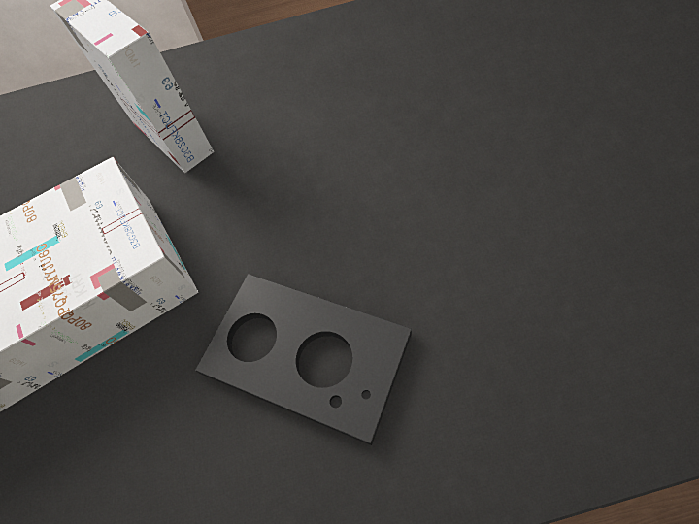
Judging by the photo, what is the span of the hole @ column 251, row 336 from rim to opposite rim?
48 mm
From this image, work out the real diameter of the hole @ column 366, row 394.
8 mm
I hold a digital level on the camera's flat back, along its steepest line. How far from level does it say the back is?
29°
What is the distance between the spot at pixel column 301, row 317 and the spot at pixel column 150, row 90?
272 mm
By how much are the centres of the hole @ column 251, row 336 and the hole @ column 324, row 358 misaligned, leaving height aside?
73 mm
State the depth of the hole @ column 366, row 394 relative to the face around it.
4 mm
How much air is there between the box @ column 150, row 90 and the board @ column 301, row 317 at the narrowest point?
176 mm
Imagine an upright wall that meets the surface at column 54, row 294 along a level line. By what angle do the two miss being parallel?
90°
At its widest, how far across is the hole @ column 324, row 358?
52 mm
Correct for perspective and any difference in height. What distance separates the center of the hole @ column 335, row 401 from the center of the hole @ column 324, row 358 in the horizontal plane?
39 mm
